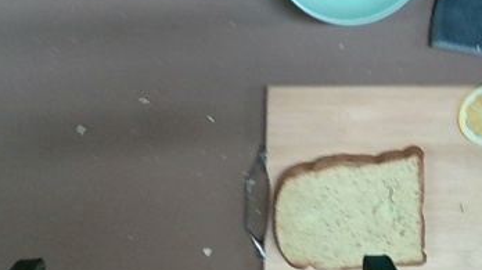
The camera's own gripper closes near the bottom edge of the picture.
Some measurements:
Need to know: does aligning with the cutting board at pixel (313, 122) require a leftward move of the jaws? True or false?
False.
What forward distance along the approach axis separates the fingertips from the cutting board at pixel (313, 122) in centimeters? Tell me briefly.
Roughly 33.3 cm.
